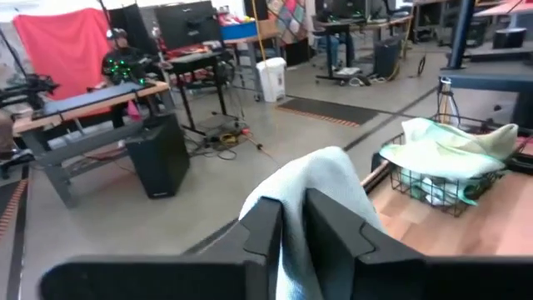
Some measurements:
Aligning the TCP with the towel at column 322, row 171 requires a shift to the right.
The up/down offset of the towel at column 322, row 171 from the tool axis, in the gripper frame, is 11 millimetres up.
